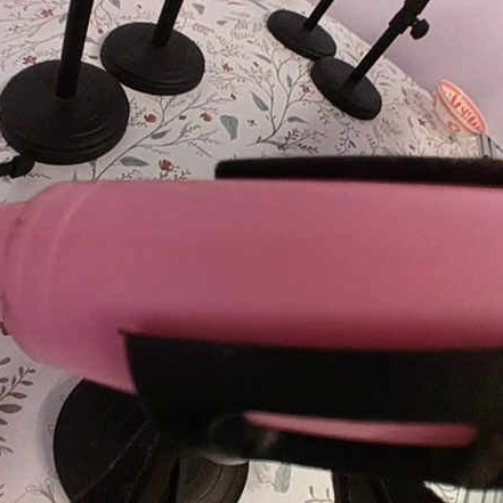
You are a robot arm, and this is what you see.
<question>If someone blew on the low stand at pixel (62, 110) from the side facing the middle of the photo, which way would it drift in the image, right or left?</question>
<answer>left</answer>
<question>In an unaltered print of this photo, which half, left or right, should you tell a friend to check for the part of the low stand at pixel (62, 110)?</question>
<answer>left</answer>
